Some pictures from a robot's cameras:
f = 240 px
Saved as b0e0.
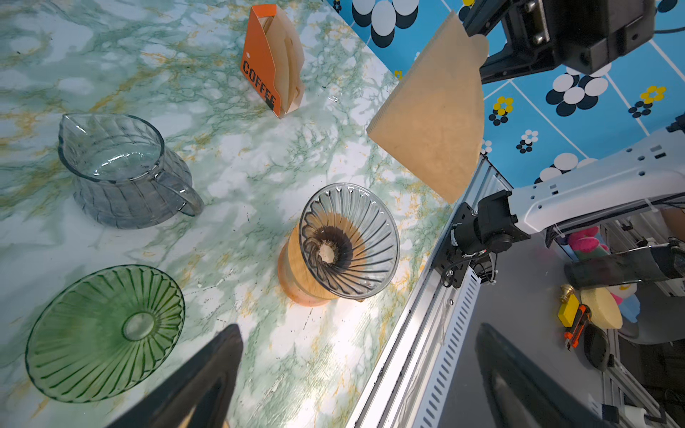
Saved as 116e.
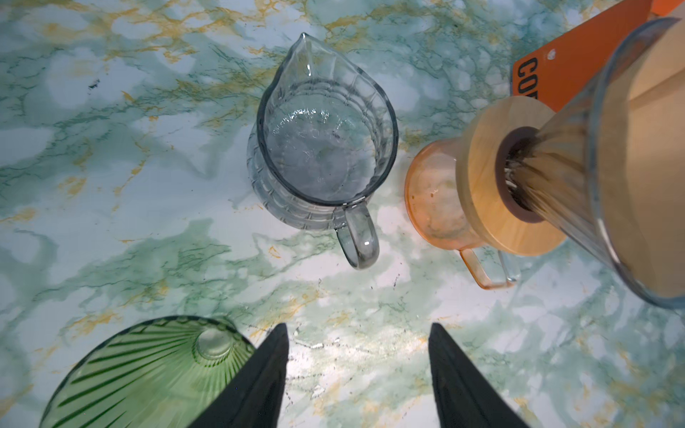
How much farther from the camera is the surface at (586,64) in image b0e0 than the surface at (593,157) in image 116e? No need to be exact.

2 in.

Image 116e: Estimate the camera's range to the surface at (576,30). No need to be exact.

9 in.

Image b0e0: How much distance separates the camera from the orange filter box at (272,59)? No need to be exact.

15 in.

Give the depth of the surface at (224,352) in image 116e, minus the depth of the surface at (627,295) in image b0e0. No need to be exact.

-18 in.

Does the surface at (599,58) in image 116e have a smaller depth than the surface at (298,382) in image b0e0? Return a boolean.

True

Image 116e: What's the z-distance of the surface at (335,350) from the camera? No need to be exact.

9 in.

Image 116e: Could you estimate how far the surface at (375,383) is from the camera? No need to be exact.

9 in.

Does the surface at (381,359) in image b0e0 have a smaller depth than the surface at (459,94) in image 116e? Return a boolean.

False

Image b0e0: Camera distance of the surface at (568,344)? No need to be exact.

22 in.

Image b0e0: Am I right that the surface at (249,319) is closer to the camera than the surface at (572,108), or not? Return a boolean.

True

